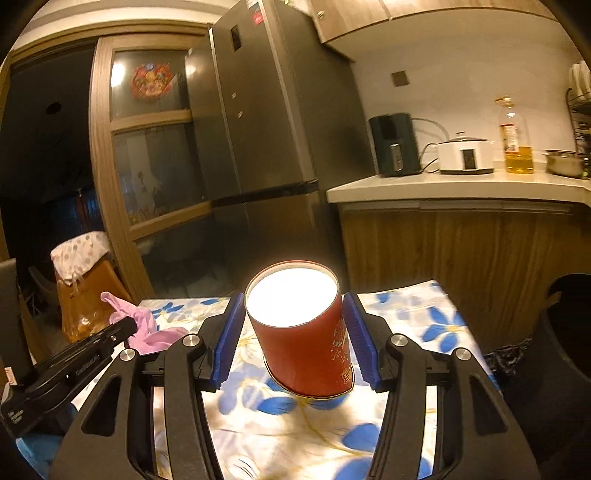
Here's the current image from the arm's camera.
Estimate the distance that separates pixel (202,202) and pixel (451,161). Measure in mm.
Straight-line distance, pixel (202,202) to pixel (451,161): 1340 mm.
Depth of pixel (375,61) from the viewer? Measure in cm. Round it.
The depth of pixel (375,61) is 96 cm.
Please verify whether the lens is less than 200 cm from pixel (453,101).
yes
